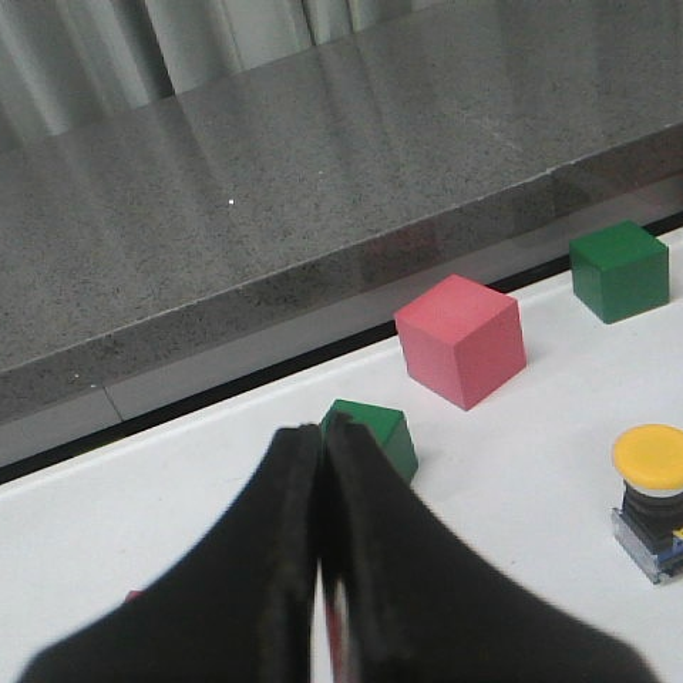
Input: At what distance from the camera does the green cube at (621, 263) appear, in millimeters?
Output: 484 mm
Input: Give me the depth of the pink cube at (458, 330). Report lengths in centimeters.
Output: 45.7 cm
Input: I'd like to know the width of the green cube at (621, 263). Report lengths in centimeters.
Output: 6.9 cm
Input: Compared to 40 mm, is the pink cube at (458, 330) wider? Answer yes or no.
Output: Yes
